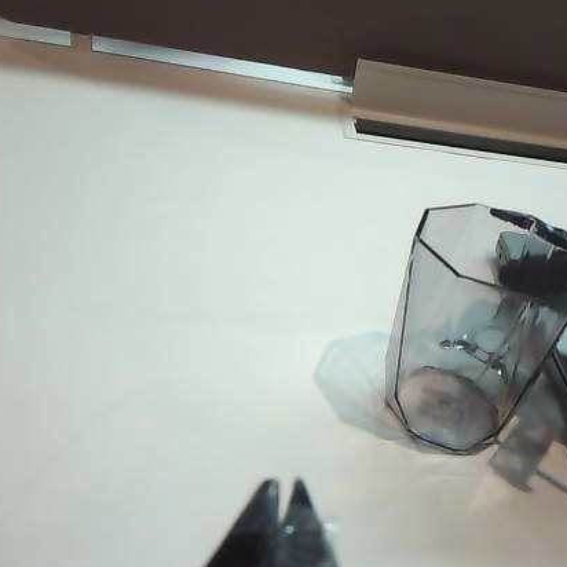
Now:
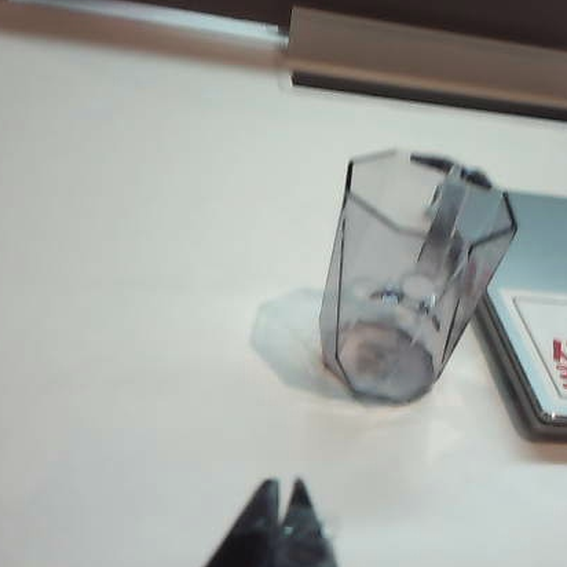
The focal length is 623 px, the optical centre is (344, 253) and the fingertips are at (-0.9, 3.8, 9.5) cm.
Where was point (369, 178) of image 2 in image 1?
[445, 230]
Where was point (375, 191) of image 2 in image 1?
[446, 242]
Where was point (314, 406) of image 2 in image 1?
[371, 446]
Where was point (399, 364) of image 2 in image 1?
[462, 411]
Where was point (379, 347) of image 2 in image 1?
[442, 394]
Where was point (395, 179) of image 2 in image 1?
[473, 232]
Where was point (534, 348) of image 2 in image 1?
out of view
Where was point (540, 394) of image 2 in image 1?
out of view
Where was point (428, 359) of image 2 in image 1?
[492, 409]
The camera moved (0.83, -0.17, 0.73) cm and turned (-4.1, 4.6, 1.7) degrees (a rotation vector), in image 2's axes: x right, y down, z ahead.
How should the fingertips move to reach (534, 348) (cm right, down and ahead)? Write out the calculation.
In image 1: out of view, so can't triangulate
Estimated depth ≈ 33.4 cm
Right of the camera = (x - centre x) × depth / focal length = (534 - 344) × 33.4 / 623 = 10.2 cm
Down from the camera = (y - centre y) × depth / focal length = (348 - 253) × 33.4 / 623 = 5.1 cm
From the fingertips = (right, down, depth) - fingertips = (10.2, 5.1, 33.4) - (-0.9, 3.8, 9.5) = (11.1, 1.3, 23.9) cm
Between the fingers? no
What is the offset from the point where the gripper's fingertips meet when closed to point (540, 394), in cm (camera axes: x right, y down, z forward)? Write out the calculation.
In image 1: out of view, so can't triangulate
Estimated depth ≈ 30.7 cm
Right of the camera = (x - centre x) × depth / focal length = (540 - 344) × 30.7 / 623 = 9.7 cm
Down from the camera = (y - centre y) × depth / focal length = (394 - 253) × 30.7 / 623 = 6.9 cm
From the fingertips = (right, down, depth) - fingertips = (9.7, 6.9, 30.7) - (-0.9, 3.8, 9.5) = (10.6, 3.1, 21.2) cm
Between the fingers? no
